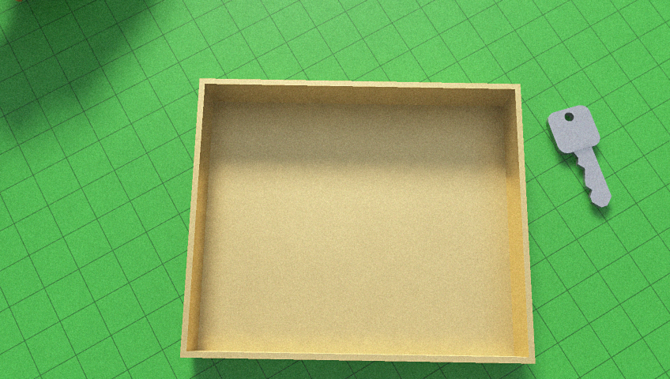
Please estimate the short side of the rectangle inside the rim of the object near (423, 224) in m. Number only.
0.10
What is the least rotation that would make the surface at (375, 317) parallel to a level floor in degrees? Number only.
0
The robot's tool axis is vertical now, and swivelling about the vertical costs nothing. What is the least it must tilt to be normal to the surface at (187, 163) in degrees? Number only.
0
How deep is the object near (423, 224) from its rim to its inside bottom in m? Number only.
0.02
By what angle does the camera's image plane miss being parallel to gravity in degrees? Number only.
77
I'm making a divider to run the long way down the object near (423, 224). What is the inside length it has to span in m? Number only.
0.12
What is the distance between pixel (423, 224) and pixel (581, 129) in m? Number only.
0.08
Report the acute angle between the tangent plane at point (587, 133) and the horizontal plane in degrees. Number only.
0
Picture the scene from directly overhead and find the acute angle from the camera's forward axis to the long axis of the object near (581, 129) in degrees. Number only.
17
